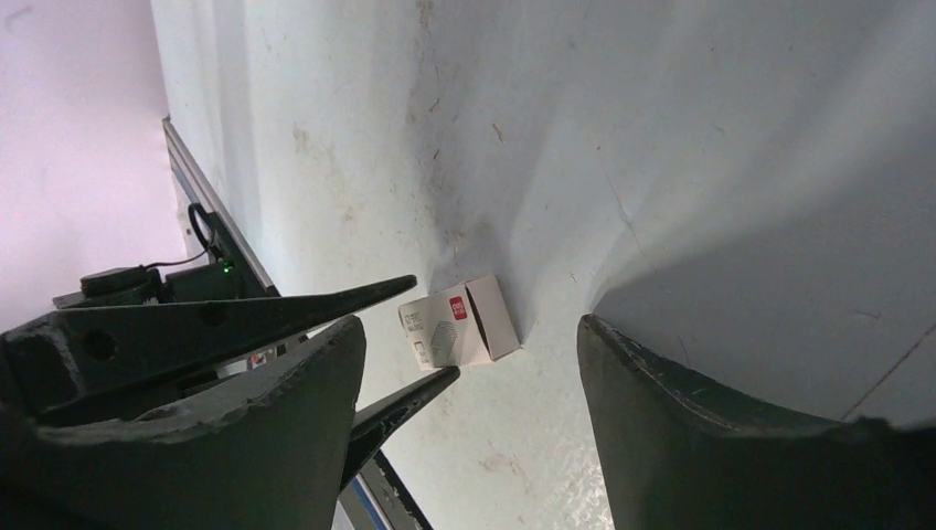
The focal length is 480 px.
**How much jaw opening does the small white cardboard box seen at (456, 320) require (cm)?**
2.9

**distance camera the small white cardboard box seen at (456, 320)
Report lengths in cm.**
17.9

